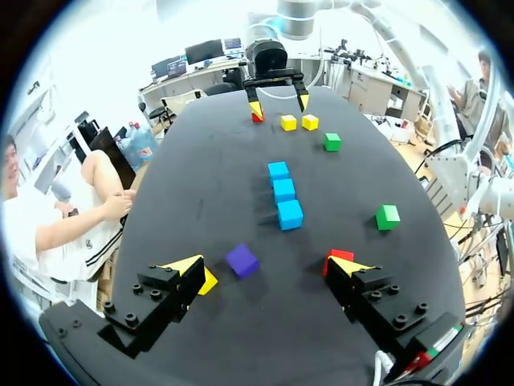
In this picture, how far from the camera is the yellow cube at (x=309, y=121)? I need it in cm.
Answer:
38.7
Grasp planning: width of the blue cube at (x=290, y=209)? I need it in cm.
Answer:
3.2
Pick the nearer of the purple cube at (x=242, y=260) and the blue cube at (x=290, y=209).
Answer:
purple cube
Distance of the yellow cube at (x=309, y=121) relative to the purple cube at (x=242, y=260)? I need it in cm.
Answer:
36.0
